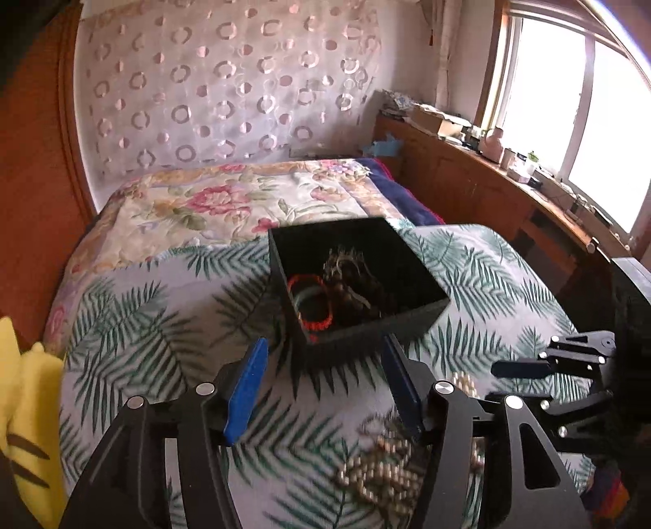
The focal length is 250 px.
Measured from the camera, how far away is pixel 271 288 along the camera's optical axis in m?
0.251

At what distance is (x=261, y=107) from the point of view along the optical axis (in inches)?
58.89

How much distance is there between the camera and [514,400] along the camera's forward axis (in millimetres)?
60

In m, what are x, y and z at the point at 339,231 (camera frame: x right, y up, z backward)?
(0.015, 0.047, -0.258)

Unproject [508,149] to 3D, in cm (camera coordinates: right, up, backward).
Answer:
(112.9, 78.2, -107.7)

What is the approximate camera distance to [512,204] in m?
1.004

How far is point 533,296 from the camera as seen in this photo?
0.956ft

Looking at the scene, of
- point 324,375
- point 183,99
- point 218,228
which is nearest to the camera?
point 324,375

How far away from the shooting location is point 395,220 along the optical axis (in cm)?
91.2

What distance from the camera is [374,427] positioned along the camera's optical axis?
0.165 meters

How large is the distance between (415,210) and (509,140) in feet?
3.350

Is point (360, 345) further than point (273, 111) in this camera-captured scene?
No

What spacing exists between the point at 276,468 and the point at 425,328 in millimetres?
170

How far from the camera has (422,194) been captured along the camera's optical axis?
1.625 meters

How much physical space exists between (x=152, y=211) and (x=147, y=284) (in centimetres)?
77.9

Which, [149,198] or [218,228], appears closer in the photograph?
[218,228]

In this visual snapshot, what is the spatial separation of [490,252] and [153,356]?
479mm

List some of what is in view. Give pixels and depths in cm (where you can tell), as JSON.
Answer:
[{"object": "wooden ledge", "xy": [509, 171], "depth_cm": 102.9}, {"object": "open black box", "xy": [407, 313]}, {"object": "yellow plush", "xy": [25, 407]}, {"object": "red cord bracelet", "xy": [311, 303]}, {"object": "floral bed", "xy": [228, 200], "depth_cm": 91.1}]
